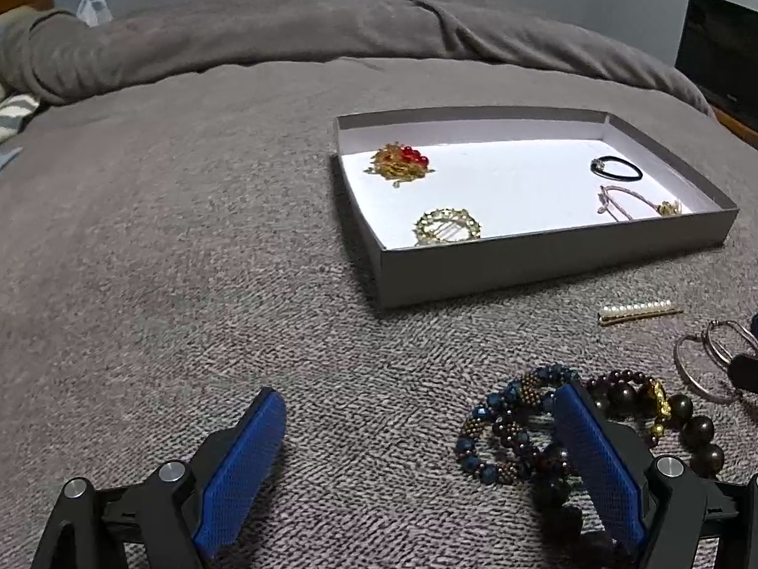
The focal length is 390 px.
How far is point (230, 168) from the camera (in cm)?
27.9
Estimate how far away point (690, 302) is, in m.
0.20
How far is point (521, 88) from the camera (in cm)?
51.5
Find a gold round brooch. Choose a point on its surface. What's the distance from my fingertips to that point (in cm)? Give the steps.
Where the fingertips would meet: at (421, 388), depth ≈ 13.1 cm
Gold round brooch: at (447, 225), depth ≈ 23.5 cm
Ahead = object depth - fingertip depth = 23.5 - 13.1 = 10.4 cm
Right of the fingertips ≈ 1.6 cm
Down from the fingertips ≈ -7.3 cm
Total distance = √(ahead² + right² + down²) = √(10.4² + 1.6² + (-7.3)²) = 12.8 cm
